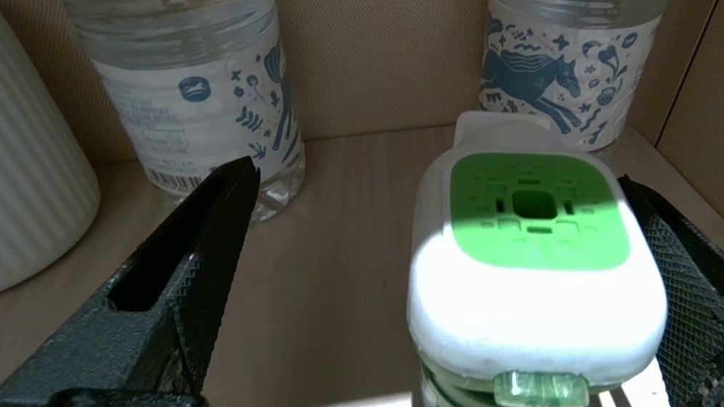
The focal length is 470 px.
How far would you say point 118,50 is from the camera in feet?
0.485

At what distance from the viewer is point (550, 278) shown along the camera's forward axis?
0.080 m

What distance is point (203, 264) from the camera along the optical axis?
8.8 cm

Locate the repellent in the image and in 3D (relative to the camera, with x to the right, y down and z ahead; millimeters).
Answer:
(536, 283), at (31, 14, 80)

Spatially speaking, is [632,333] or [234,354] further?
[234,354]

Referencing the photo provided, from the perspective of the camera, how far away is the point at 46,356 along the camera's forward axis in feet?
0.222

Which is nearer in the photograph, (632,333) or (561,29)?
(632,333)

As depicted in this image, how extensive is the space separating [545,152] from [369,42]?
0.133 m

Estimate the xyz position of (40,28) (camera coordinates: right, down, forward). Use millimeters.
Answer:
(-133, -73, 201)

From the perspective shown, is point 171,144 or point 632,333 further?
point 171,144

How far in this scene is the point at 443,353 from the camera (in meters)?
0.082

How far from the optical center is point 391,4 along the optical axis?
0.203m

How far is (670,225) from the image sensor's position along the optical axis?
9.0 centimetres

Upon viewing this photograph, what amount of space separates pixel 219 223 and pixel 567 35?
0.450ft

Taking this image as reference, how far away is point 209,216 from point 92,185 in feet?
0.503

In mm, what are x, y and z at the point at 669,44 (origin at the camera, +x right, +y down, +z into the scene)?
(141, -73, 201)

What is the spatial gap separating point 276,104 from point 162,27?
4.9 centimetres

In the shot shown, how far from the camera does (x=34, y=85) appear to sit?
18.2cm
